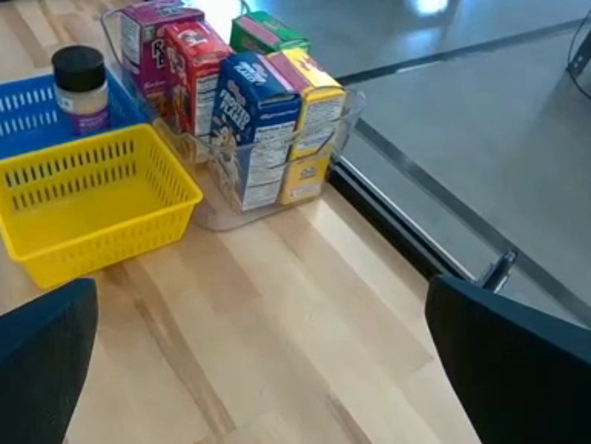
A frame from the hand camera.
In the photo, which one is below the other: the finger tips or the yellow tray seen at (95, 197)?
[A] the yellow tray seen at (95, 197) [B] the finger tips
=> B
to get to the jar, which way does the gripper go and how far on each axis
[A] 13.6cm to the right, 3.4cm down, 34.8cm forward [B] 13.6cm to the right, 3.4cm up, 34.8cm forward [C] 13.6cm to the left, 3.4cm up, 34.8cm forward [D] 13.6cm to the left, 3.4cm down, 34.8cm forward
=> C
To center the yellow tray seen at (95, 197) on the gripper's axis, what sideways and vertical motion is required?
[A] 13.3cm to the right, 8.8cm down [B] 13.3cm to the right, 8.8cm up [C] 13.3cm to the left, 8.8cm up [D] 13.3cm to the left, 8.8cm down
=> D
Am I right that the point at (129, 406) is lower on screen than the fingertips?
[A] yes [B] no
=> A
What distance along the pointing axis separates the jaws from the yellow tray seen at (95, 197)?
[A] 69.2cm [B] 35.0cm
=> B
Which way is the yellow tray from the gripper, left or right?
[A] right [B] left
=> B
